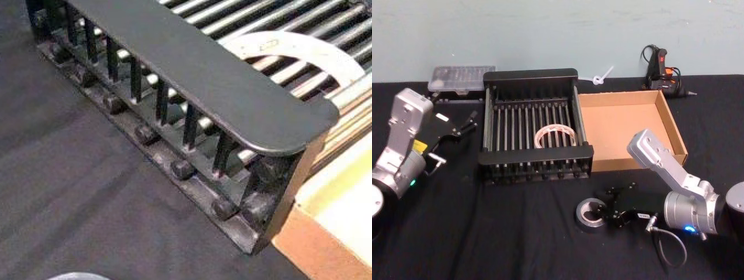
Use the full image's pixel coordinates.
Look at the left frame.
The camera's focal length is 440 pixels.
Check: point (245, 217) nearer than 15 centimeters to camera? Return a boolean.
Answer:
False
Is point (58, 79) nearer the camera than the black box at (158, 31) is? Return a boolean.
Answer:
False
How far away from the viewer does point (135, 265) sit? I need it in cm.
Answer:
20.5
